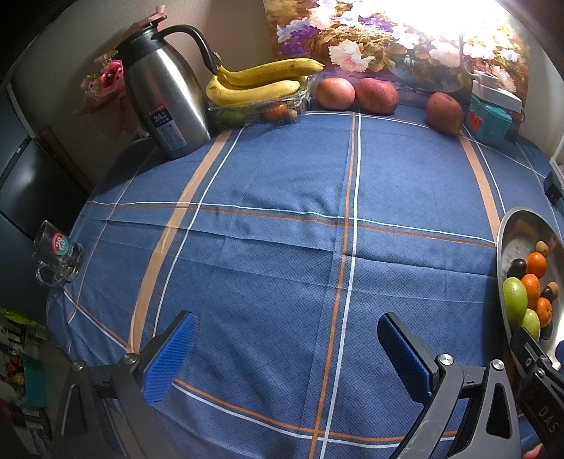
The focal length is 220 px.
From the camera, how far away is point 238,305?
0.199 m

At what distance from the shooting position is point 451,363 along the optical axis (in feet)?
0.188

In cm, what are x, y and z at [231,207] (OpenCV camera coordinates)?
(-6.6, -5.1, 25.7)

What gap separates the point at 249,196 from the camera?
258 millimetres

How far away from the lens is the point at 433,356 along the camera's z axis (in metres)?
0.064

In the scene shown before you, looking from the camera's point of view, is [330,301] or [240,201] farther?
[240,201]

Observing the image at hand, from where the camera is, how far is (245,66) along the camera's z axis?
1.064 ft

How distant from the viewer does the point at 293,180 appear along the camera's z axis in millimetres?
258

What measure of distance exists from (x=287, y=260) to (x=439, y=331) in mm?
166

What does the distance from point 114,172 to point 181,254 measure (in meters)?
0.413

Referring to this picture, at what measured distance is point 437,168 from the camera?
0.760 feet

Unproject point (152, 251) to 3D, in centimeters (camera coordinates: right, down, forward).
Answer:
(-17.8, 0.4, 25.1)

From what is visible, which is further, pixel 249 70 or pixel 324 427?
pixel 249 70

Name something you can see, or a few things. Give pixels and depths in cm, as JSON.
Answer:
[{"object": "steel jug", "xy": [164, 95], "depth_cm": 24.1}]

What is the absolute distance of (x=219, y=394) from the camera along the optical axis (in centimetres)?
16.0

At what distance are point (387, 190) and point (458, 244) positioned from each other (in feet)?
0.349

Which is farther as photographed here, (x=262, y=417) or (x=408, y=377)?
(x=262, y=417)

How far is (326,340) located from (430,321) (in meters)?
0.100
